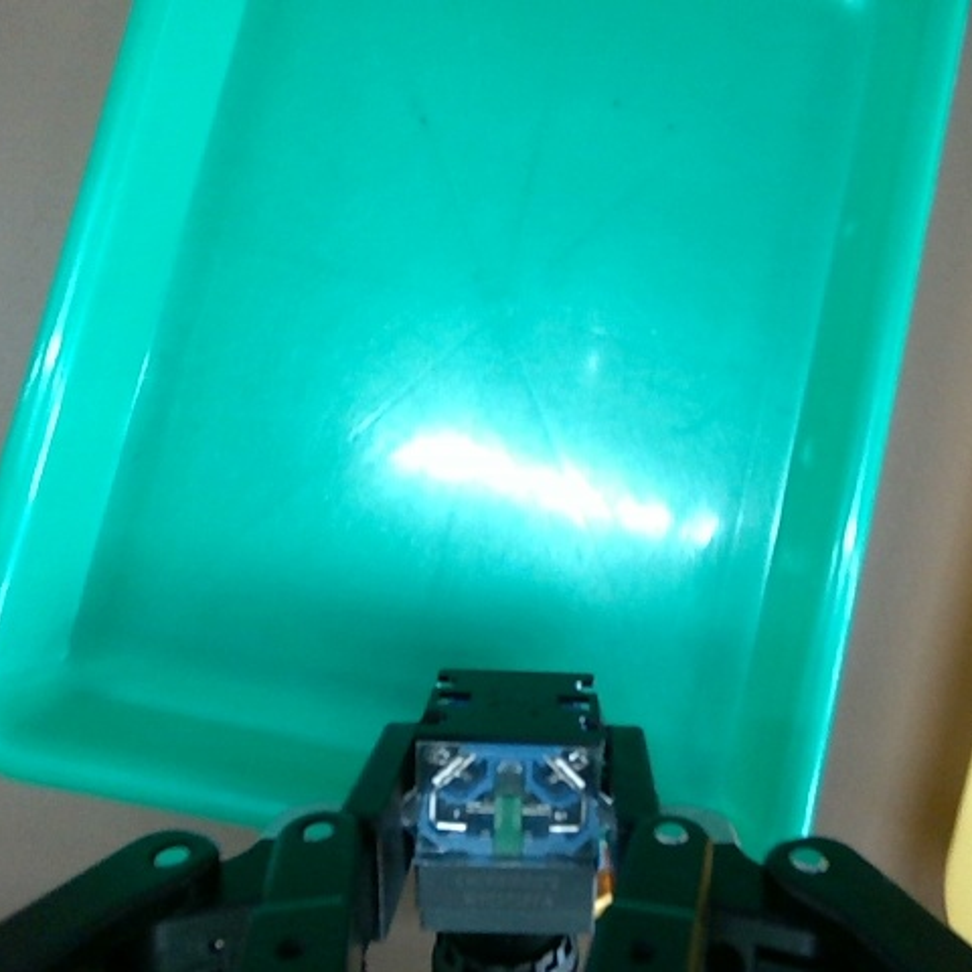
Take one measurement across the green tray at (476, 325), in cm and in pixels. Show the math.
Physical size ≈ 25.2 cm
Edges: (48, 306), (880, 464)
Apparent size = √((880 - 48)² + (464 - 306)²) = 847 px
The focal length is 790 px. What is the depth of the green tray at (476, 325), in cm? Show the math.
Distance = focal length · physical size / apparent size = 790 · 25.2 / 847 = 23.5 cm
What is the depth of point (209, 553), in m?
0.249
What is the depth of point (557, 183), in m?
0.265
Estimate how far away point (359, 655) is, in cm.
24.9
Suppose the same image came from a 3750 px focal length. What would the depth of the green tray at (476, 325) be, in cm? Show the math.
Distance = focal length · physical size / apparent size = 3750 · 25.2 / 847 = 111.6 cm
